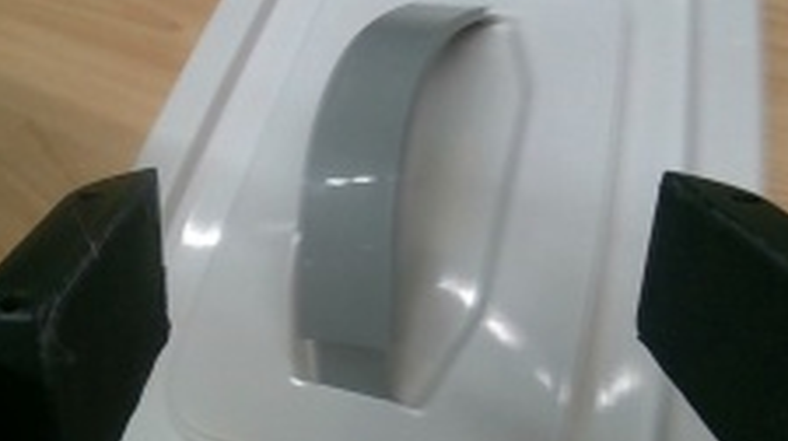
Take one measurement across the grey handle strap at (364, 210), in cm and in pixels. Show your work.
Actual size ≈ 10.2 cm
Endpoints: (321, 383), (416, 6)
Size in the image = √((416 − 321)² + (383 − 6)²) = 389 px
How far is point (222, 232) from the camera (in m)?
0.223
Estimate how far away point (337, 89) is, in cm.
18.4
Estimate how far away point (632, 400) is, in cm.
17.8
